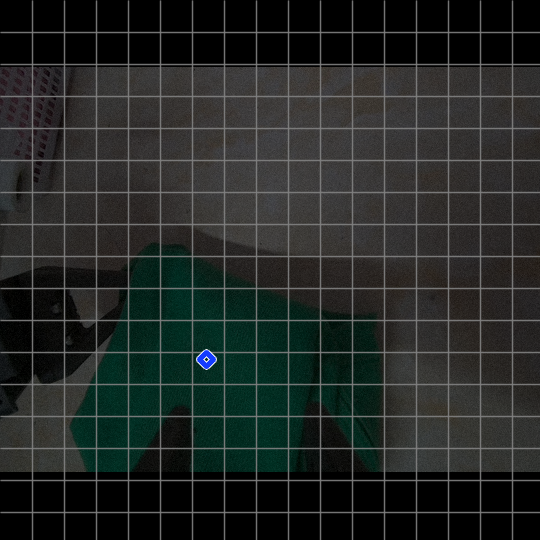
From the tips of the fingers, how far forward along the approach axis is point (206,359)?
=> 0.062 meters
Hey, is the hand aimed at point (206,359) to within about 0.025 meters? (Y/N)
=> N
